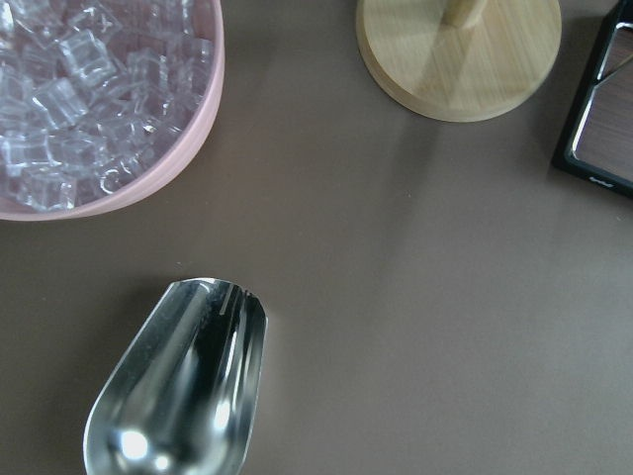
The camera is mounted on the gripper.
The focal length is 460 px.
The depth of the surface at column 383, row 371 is 31.4 centimetres.
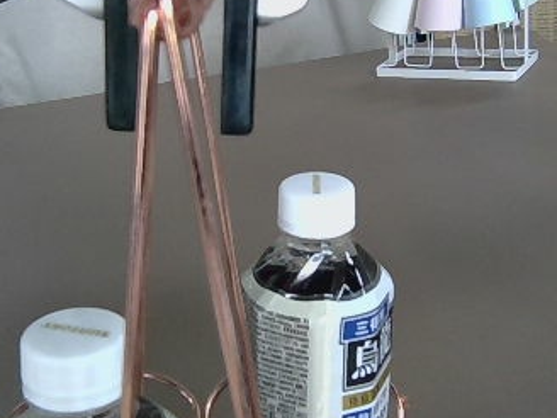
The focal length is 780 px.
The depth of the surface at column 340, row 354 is 30.1 centimetres.
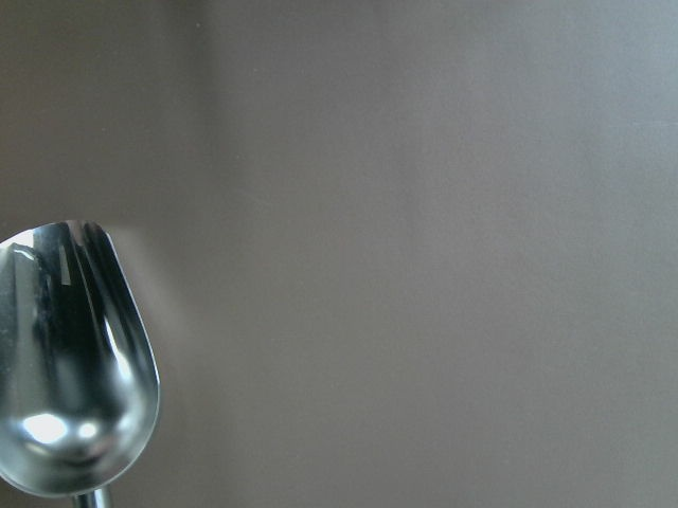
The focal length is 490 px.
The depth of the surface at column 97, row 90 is 28.7 centimetres.
